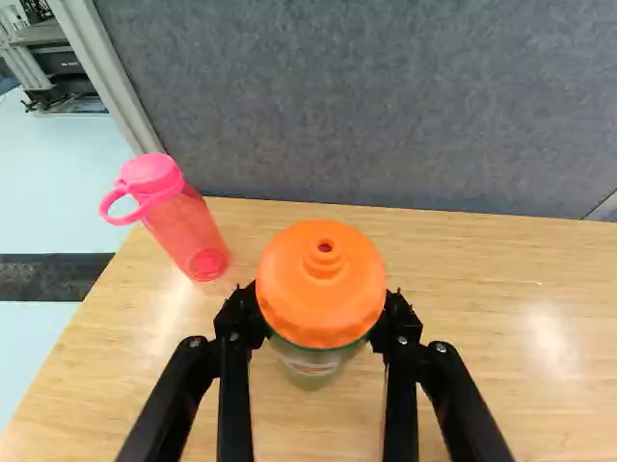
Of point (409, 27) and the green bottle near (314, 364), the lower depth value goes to the green bottle near (314, 364).
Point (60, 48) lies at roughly 66.6 inches from the camera.
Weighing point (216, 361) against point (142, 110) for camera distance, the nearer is point (216, 361).
